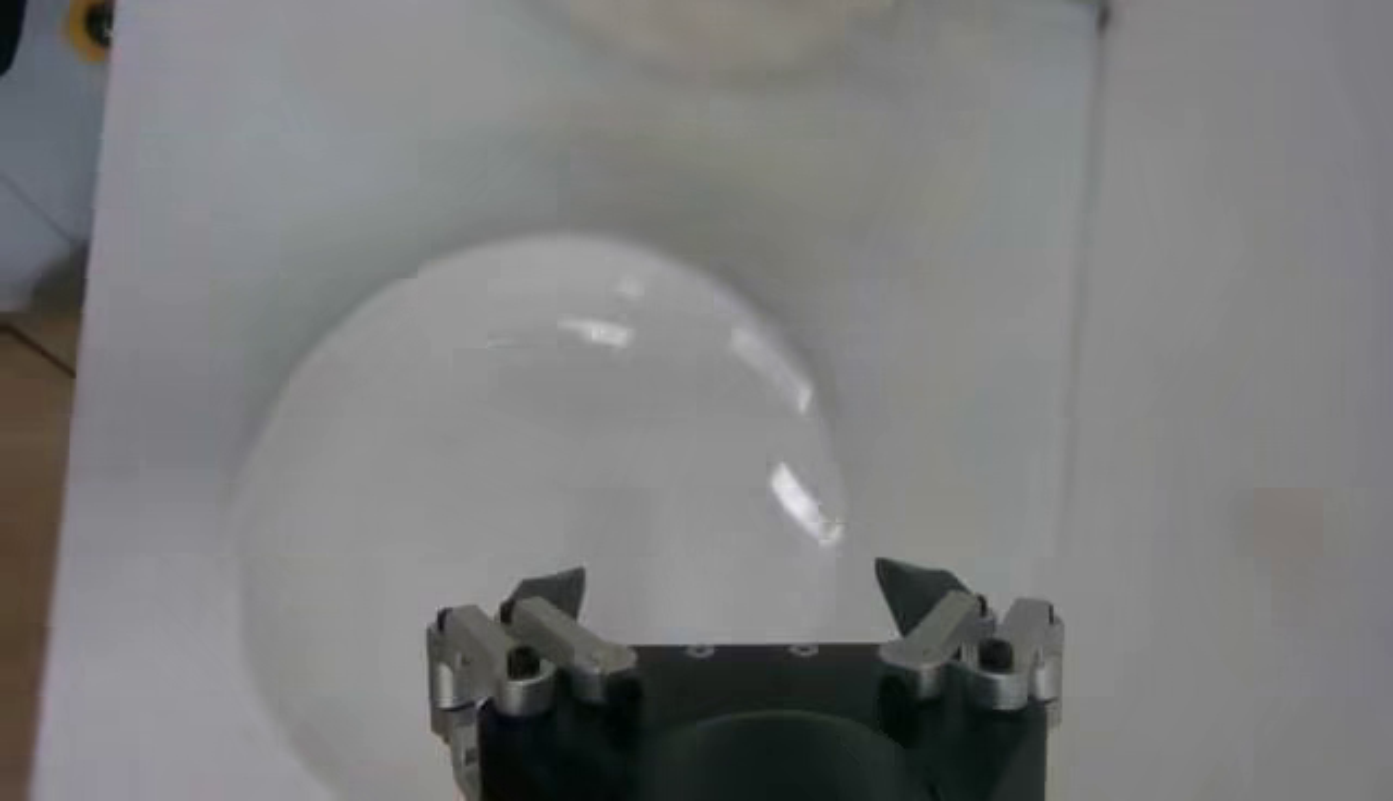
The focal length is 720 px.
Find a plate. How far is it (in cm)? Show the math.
Location: (545, 501)
Opposite edges: (245, 597), (815, 393)
Apparent size = √((815 - 245)² + (597 - 393)²) = 605 px
Physical size ≈ 31.1 cm
Distance from the camera = focal length × physical size / apparent size = 720 × 31.1 / 605 = 37.0 cm
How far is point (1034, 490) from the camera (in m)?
0.51
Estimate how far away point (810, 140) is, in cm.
44.0
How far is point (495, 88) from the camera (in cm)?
37.0
